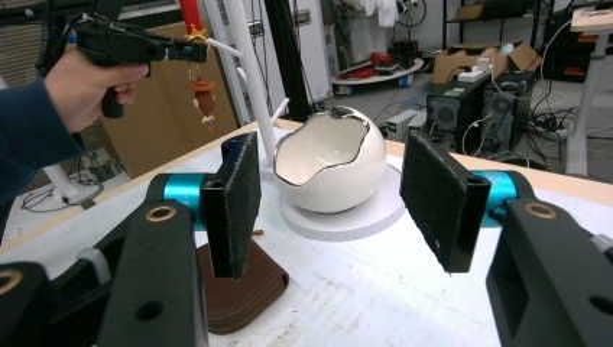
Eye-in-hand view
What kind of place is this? A cluttered workshop or lab
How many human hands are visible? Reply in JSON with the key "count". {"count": 1}
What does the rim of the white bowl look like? The rim is jagged and uneven, with a dark metallic-looking edge.
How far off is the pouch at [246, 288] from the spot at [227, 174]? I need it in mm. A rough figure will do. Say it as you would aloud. Two hundred twenty-five millimetres
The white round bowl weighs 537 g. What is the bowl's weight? The white round bowl weighs 537 g.
